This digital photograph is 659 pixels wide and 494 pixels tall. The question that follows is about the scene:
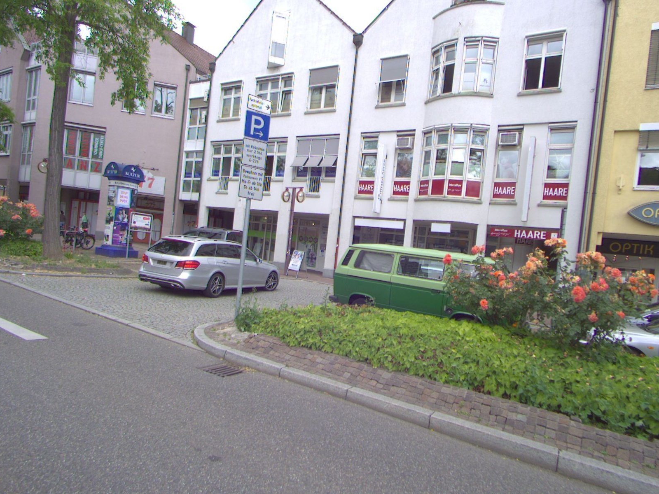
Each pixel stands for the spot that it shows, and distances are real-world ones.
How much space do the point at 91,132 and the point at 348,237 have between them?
64.4 feet

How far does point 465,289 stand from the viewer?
245 inches

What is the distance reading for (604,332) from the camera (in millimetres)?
4746

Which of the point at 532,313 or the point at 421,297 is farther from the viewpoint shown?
the point at 421,297

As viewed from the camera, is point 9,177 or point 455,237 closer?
point 455,237

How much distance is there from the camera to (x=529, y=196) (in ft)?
49.7

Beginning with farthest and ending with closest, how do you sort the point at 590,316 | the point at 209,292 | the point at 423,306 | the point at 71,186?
the point at 71,186, the point at 209,292, the point at 423,306, the point at 590,316

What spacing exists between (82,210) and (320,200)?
19.6 m

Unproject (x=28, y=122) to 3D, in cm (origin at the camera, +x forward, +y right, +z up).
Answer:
(2788, -2006, 797)

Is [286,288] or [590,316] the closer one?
[590,316]

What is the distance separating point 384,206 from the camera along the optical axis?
1879 centimetres

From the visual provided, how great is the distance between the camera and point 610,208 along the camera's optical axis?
14.2 m

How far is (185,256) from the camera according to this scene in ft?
33.7

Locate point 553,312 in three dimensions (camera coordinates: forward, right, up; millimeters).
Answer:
(4970, 2788, -786)

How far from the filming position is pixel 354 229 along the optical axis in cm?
1984

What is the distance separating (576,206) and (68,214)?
3224 centimetres

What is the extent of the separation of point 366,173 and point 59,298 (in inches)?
561

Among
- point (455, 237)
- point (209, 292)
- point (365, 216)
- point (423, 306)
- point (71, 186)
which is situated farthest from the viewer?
point (71, 186)

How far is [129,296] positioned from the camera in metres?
9.46

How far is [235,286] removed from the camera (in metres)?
11.7

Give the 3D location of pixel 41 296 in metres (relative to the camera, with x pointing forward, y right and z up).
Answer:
(8.24, -5.74, -0.96)

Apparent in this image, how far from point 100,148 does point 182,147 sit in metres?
5.23

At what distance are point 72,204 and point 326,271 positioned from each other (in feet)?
71.4
